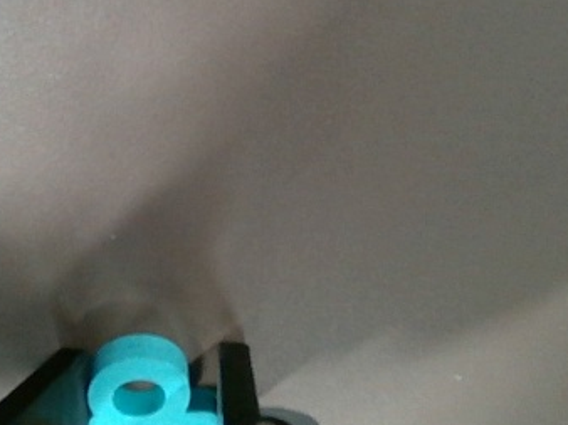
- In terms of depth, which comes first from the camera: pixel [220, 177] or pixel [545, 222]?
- pixel [220, 177]
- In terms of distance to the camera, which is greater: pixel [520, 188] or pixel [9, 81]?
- pixel [520, 188]
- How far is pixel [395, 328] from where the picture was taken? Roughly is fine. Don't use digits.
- one hundred sixty-six millimetres
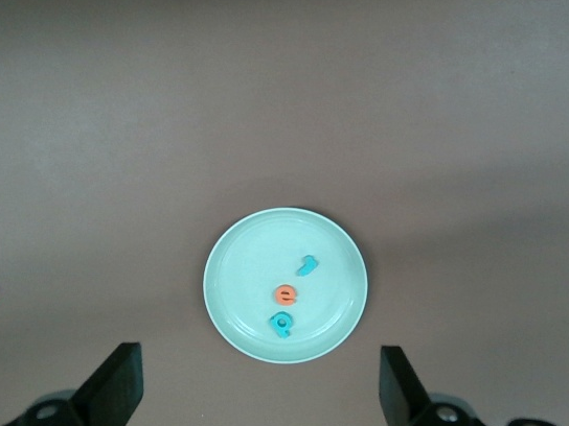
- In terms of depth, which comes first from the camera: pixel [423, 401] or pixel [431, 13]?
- pixel [423, 401]
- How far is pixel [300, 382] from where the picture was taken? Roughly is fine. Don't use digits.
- five hundred thirty-seven millimetres
